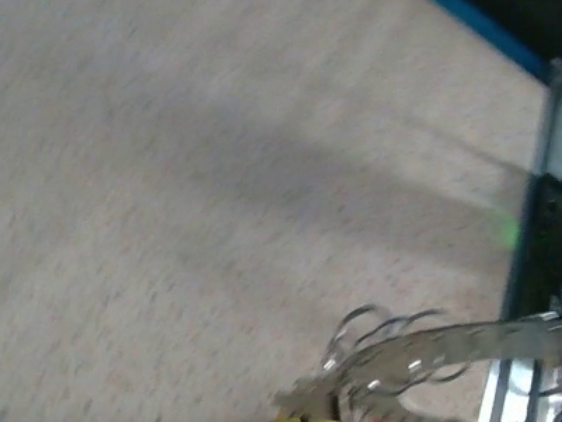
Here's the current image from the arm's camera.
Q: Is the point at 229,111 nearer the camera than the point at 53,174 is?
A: Nope.
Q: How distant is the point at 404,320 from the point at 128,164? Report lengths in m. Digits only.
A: 0.216
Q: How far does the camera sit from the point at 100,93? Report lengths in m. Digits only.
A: 0.379
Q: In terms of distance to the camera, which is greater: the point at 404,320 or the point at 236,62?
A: point at 236,62
